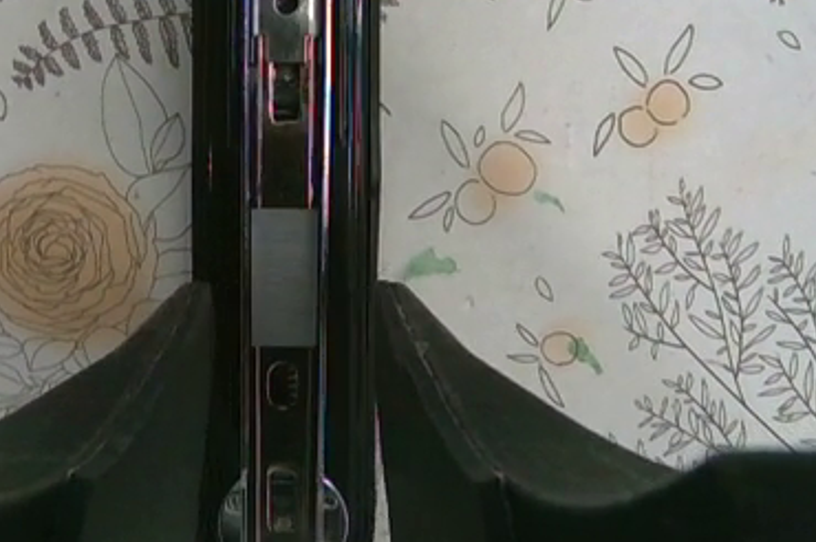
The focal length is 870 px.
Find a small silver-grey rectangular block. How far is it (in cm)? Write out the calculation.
Location: (283, 232)
Edge pixels: (284, 210), (284, 347)
Size in the image = 347 - 210 = 137 px
True size ≈ 2.6 cm
Depth = focal length * true size / size in the image = 870 * 2.6 / 137 = 16.5 cm
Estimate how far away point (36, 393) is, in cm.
19.4
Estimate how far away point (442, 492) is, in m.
0.08
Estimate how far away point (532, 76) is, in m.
0.18
